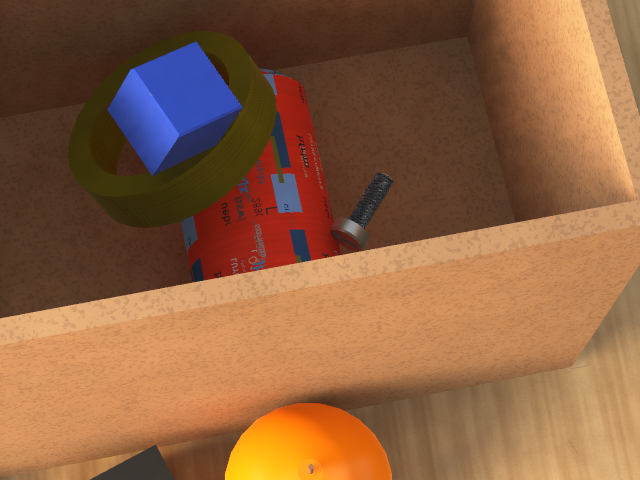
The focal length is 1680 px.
the bolt seen at (x=362, y=214)–point (x=168, y=418) distance - 135 mm
the cube seen at (x=174, y=107) distance to camera - 704 mm
the cube seen at (x=174, y=107) → point (x=378, y=400) length - 210 mm
the bolt seen at (x=362, y=214) camera depth - 808 mm
camera-to-point (x=500, y=22) distance - 825 mm
point (x=364, y=335) depth - 715 mm
